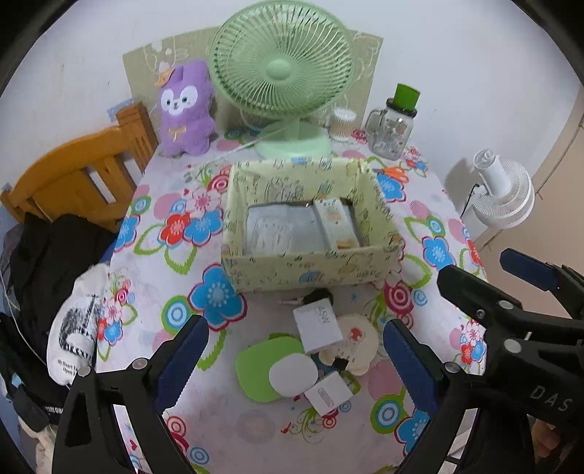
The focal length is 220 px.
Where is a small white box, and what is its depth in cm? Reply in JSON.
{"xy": [319, 330], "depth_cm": 24.2}
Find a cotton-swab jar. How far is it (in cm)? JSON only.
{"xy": [343, 119], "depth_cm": 43.0}
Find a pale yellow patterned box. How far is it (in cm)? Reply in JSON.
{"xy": [264, 181], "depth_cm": 30.4}
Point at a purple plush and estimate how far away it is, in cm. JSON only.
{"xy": [187, 125], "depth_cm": 37.1}
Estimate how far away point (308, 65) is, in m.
0.217
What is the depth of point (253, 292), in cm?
29.3
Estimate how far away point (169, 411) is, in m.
0.202
